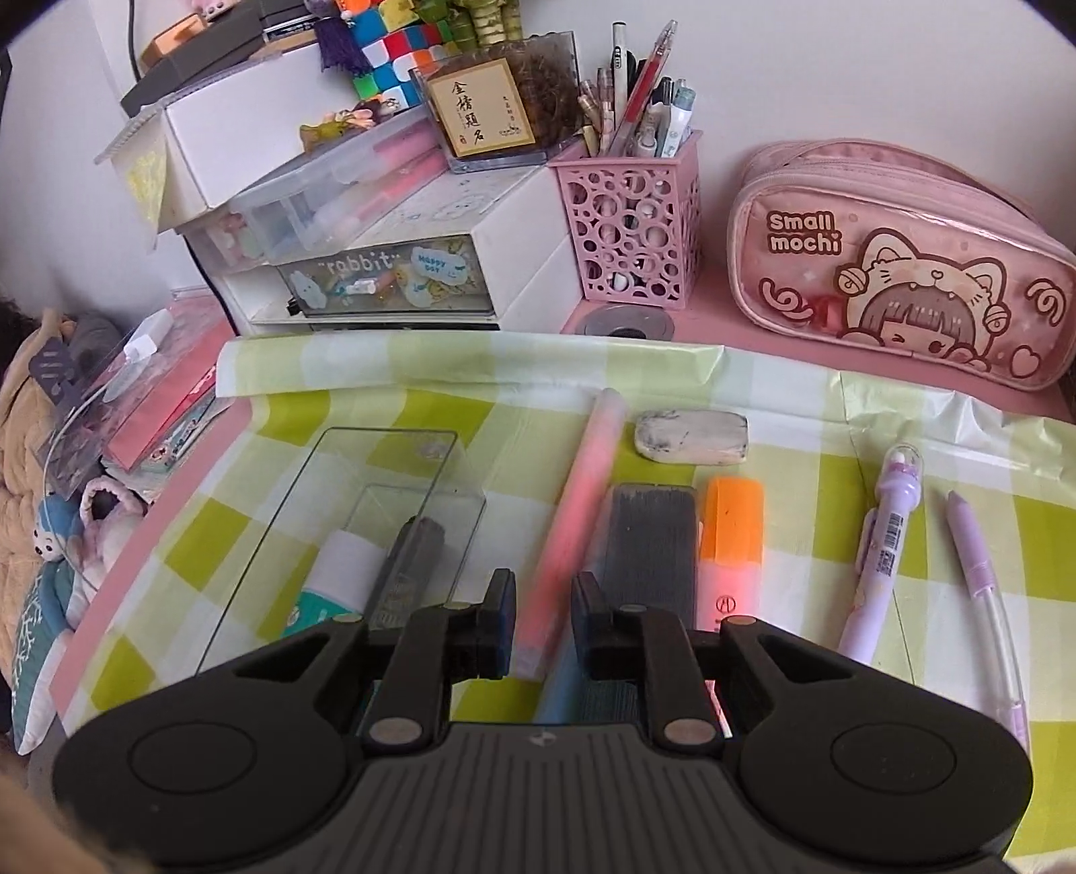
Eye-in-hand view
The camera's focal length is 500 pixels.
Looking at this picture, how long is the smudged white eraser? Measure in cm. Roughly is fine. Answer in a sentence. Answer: It's 5cm long.
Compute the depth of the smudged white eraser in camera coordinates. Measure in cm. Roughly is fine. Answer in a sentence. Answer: It's roughly 21cm from the lens.
